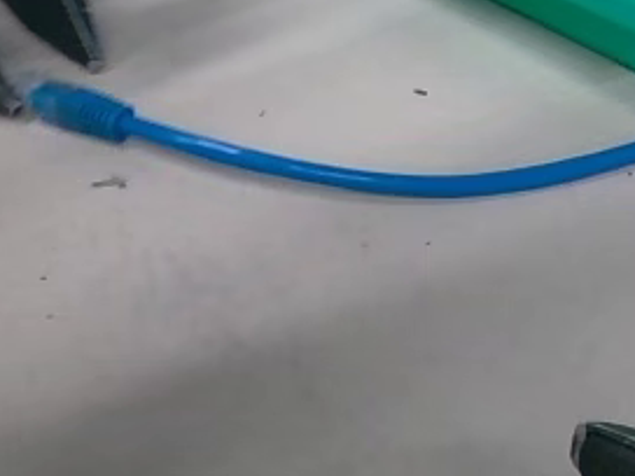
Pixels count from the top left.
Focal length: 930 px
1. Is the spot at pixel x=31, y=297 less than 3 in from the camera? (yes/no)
no
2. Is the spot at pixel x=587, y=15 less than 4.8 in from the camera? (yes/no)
no
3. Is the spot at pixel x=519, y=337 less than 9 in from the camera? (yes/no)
yes
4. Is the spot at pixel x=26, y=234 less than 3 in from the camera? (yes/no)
no
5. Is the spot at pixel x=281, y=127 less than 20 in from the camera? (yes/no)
yes
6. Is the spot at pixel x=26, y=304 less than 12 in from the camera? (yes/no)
yes
